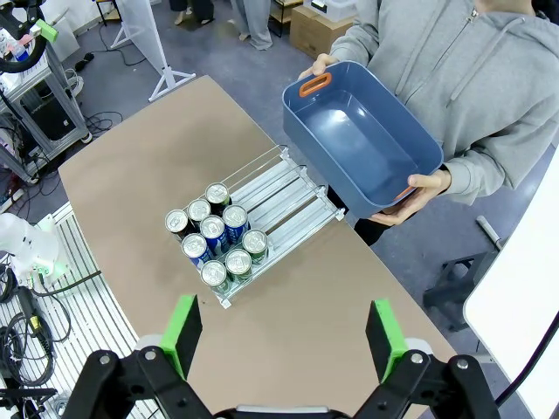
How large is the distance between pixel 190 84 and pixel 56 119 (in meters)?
1.327

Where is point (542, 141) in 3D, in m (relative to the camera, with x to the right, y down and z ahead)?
(0.518, -0.144, 0.445)

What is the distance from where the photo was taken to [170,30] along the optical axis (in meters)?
2.349

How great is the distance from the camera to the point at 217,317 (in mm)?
703

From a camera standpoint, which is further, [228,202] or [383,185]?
[228,202]

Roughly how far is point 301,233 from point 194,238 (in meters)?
0.280

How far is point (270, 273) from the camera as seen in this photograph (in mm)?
746

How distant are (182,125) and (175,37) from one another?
1.964 metres

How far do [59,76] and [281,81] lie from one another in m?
1.659

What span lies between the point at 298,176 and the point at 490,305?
26.44 inches

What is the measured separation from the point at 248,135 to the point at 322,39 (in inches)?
62.42

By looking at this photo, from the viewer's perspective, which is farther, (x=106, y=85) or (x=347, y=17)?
(x=106, y=85)

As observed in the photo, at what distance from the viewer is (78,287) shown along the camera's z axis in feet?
2.716

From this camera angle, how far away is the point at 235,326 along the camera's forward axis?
69.6 centimetres

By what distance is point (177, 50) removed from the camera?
2.232m

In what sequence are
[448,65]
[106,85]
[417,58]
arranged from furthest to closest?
[106,85], [417,58], [448,65]

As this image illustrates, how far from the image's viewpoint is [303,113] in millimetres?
620

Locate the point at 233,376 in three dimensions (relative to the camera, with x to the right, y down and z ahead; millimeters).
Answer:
(-101, 369, 653)

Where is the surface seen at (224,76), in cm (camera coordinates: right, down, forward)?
(-39.1, -101.6, 212.3)

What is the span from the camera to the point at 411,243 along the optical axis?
1.771m

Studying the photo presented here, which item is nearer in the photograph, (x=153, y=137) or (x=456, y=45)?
(x=456, y=45)

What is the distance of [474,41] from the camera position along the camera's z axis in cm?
39.8

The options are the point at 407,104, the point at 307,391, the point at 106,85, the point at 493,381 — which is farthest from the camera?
the point at 106,85
